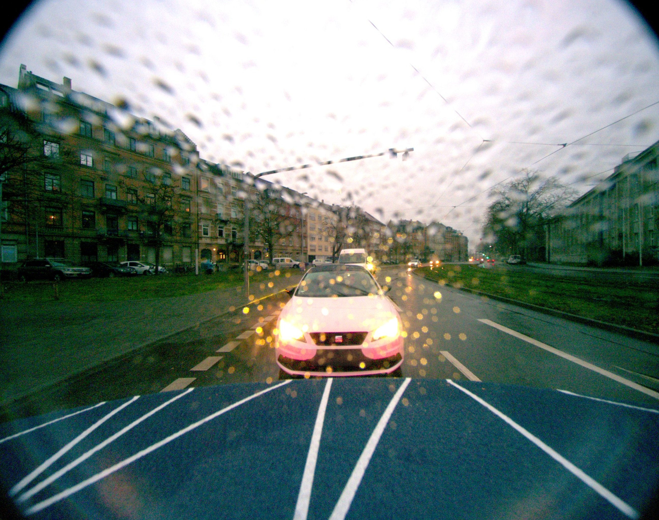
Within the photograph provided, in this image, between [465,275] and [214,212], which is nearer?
[465,275]

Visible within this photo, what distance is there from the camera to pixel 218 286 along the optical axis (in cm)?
1401

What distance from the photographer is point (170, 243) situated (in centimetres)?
3298

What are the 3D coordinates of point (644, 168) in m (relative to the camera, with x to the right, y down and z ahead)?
(34.82, -10.39, 25.68)

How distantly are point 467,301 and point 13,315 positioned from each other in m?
14.4

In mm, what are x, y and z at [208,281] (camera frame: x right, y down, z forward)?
(-8967, 1408, 16932)

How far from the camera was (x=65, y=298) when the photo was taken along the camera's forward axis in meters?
9.66

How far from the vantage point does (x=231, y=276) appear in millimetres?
20934

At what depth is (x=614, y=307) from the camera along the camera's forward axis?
6.86 m

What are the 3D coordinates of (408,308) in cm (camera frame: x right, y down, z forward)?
(259, 153, 768)

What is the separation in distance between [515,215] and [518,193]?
36.2 ft

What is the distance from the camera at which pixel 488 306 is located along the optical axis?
7650 millimetres

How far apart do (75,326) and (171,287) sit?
8175mm

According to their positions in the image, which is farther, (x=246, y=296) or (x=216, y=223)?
(x=216, y=223)

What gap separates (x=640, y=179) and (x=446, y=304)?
37.9 m

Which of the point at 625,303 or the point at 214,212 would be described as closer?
the point at 625,303

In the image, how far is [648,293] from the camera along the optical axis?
9.32 meters

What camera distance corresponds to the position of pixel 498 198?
42.6 meters

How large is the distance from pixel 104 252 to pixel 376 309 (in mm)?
36340

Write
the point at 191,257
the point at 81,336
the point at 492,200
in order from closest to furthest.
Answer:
the point at 81,336 < the point at 191,257 < the point at 492,200

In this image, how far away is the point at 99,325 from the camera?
5.85 meters

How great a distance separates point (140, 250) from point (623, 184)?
64115 millimetres

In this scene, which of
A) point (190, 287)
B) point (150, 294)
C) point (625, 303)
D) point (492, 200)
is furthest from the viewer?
point (492, 200)
